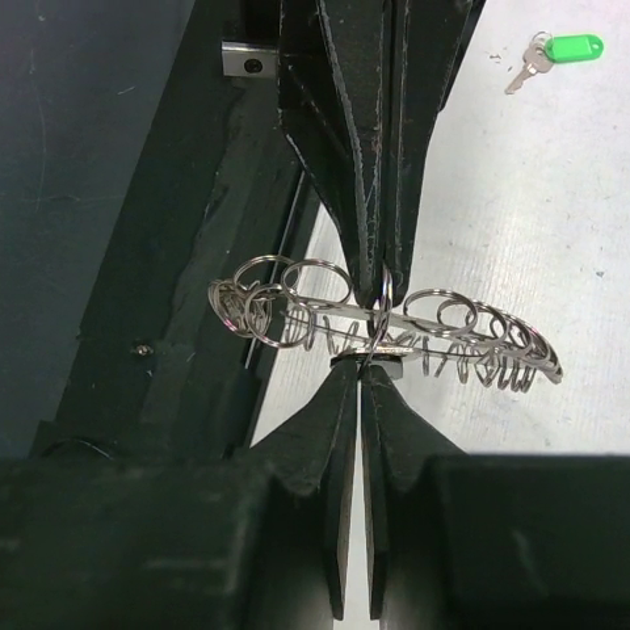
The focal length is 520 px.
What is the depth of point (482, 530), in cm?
3.1
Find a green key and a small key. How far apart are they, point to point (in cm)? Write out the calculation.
Green key: at (565, 49), depth ≈ 41.9 cm
Small key: at (536, 62), depth ≈ 42.3 cm
Gap in the image plane ≈ 2.4 cm
Depth gap = 42.3 - 41.9 = 0.4 cm
Distance = √(gap in the image plane² + depth gap²) = √(2.4² + 0.4²) = 2.4 cm
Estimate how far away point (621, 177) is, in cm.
40.1
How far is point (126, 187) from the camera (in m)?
0.425
